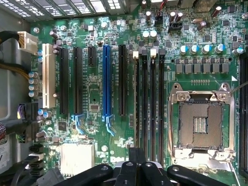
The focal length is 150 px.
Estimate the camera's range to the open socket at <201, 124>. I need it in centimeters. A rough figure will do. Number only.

19

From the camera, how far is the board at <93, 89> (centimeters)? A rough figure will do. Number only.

21

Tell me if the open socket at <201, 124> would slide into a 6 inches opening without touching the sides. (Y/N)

Y

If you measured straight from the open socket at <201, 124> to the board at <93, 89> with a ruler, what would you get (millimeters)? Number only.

146

